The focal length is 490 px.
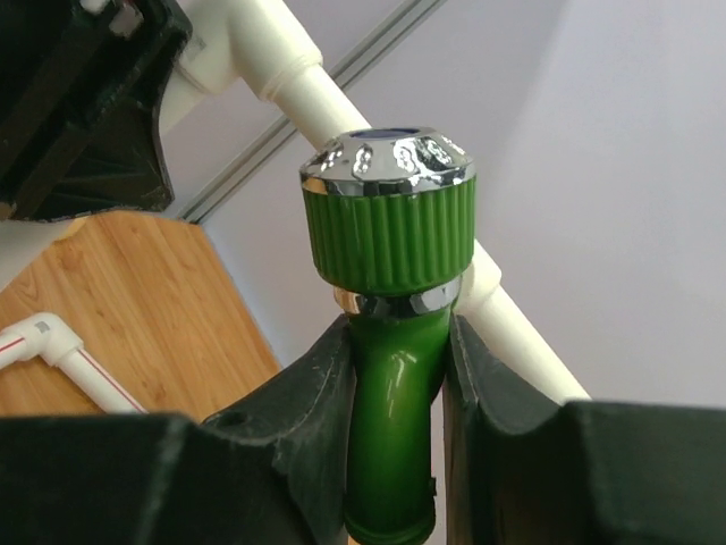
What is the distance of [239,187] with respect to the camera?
2.840ft

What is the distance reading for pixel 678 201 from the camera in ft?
1.979

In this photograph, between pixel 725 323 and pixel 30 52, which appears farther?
pixel 725 323

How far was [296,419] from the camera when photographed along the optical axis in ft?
0.248

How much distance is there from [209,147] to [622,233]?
62.7 cm

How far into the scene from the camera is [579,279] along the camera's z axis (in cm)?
64.5

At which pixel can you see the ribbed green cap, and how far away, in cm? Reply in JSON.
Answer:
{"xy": [390, 244], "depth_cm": 9.6}

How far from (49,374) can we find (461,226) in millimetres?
498

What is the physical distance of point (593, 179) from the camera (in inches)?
25.45

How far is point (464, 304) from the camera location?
0.671 feet

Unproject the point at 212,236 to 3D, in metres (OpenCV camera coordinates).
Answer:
(-0.263, -0.063, 0.882)

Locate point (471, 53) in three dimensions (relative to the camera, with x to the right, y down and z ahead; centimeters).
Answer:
(16.6, -33.2, 72.4)

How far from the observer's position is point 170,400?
56.8 cm

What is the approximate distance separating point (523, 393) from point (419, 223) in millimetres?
37

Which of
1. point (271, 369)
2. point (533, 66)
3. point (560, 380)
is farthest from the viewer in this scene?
point (271, 369)

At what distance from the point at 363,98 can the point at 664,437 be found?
2.663 ft

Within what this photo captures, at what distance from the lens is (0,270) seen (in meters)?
0.255

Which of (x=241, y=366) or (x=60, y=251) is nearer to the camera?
(x=60, y=251)
